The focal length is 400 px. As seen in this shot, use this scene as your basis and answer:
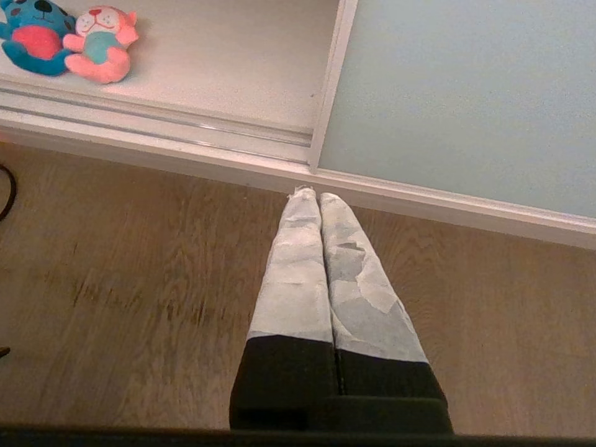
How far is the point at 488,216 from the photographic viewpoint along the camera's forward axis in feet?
2.617

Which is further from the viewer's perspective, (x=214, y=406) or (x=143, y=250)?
(x=143, y=250)

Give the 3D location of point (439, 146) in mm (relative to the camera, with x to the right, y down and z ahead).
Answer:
(226, -123, 645)

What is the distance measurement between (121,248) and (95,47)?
385 mm

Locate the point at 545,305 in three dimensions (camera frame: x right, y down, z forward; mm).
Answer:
(480, 159, 791)

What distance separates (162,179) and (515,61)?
63.4cm

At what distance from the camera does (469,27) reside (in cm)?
46.1

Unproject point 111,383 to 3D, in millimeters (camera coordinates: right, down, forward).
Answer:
(-306, 263, 639)

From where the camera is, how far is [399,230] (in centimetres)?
81.7

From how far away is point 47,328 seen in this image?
0.663 m

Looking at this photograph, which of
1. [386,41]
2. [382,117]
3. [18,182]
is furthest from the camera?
[18,182]

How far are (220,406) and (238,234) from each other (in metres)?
0.306

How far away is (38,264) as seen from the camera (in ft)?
2.319

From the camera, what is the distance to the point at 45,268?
0.705 meters

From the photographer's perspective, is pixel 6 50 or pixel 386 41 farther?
pixel 6 50

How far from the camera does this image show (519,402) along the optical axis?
70.7 cm

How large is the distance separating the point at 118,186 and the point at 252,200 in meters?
0.272

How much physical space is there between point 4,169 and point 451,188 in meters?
0.876

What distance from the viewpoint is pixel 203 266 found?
29.14 inches

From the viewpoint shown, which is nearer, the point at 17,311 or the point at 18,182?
the point at 17,311

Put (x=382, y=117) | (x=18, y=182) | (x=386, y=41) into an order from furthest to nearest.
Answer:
(x=18, y=182) → (x=382, y=117) → (x=386, y=41)

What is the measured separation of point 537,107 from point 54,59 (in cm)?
83.7

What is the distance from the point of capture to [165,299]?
27.83 inches
